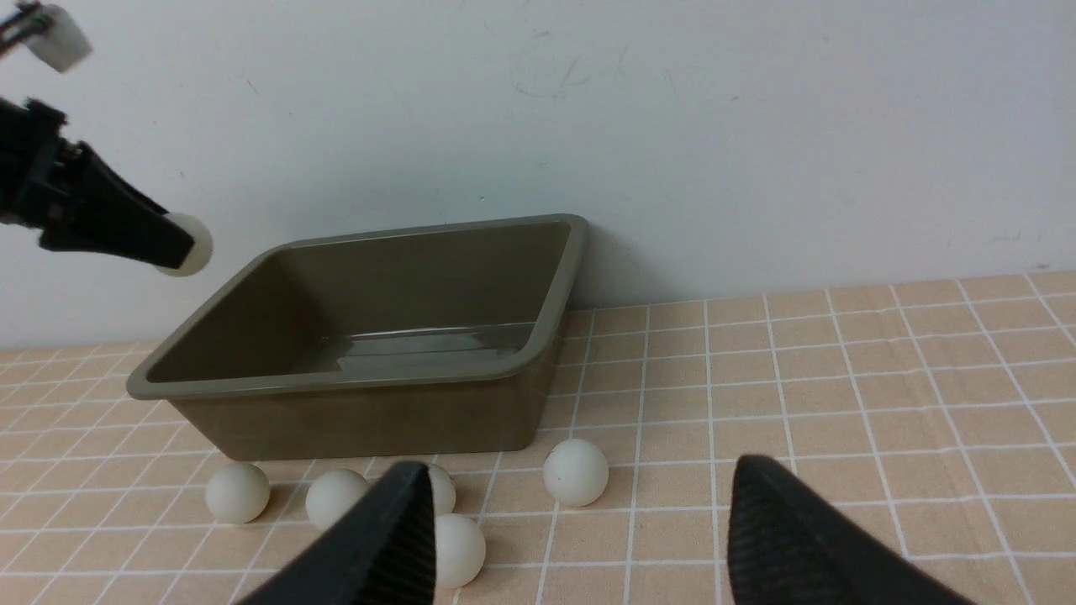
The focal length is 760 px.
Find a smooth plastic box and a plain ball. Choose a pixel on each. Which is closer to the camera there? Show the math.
Smooth plastic box: at (367, 349), depth ~ 68.1 cm
Plain ball: at (237, 488), depth ~ 50.3 cm
Compare the depths: 50.3 < 68.1
Closer: plain ball
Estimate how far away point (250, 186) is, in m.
0.682
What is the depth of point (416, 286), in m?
0.674
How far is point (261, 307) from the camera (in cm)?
65.8
